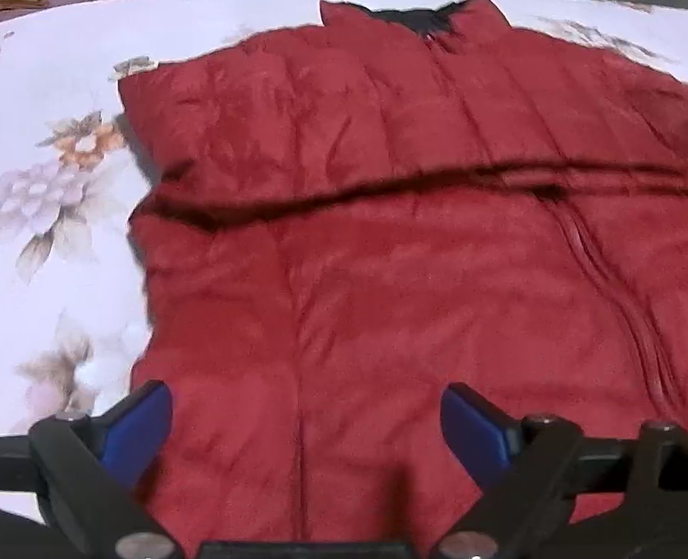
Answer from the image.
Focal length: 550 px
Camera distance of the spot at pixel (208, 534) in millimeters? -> I'd estimate 162 millimeters.
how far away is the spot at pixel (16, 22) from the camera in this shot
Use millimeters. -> 510 millimeters or so.
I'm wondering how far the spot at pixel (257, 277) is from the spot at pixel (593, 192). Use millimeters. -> Roughly 202 millimeters in a straight line.
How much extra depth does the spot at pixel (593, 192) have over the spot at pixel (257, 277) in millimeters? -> 59 millimeters more distance.
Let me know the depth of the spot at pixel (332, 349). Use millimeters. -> I'd say 215 millimeters.
